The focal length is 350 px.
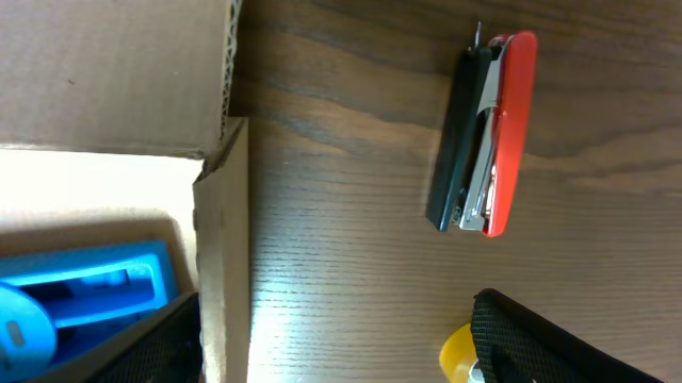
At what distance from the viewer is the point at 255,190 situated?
17.7 cm

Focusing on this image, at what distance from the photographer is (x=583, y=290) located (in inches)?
9.45

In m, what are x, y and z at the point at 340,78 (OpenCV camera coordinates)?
(0.001, -0.055, 0.168)

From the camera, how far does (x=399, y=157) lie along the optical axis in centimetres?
18.6

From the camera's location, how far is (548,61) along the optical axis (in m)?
0.184

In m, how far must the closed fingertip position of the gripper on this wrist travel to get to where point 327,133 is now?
0.103

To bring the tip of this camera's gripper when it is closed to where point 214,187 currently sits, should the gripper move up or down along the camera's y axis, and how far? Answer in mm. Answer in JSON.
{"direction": "up", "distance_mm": 35}

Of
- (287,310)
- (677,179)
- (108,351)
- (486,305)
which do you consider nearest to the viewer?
(108,351)

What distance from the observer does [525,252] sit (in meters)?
0.221

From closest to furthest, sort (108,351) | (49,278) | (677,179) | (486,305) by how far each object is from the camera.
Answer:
(108,351)
(486,305)
(49,278)
(677,179)

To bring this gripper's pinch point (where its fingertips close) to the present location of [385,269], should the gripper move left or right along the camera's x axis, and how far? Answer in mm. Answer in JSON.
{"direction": "right", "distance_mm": 28}

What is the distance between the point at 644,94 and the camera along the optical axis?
0.661ft

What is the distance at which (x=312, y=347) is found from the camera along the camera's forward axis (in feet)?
0.699

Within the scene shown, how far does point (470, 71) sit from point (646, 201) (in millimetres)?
166

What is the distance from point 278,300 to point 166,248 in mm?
68

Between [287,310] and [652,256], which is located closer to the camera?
[287,310]

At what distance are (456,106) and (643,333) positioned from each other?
0.250 meters

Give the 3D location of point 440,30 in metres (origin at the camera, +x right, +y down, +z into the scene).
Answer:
(0.051, -0.079, 0.170)

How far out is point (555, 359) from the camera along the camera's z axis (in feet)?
0.199

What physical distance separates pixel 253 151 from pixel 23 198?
0.346 ft

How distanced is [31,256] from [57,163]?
4.6cm

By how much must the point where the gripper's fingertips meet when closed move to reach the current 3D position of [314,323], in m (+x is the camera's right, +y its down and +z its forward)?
(-0.014, 0.046, 0.113)

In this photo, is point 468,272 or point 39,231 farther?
point 468,272

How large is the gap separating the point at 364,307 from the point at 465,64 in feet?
0.484

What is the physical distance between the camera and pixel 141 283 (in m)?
0.163

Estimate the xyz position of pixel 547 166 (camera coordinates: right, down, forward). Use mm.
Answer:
(124, -14, 204)

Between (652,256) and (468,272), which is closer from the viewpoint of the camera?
(468,272)
